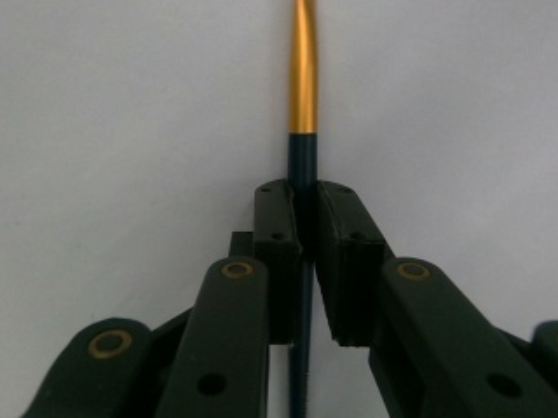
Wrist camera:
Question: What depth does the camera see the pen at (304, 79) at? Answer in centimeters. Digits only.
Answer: 10.0

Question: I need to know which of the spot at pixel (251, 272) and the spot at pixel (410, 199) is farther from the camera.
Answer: spot at pixel (410, 199)

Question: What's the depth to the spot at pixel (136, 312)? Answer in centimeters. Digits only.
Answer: 11.5

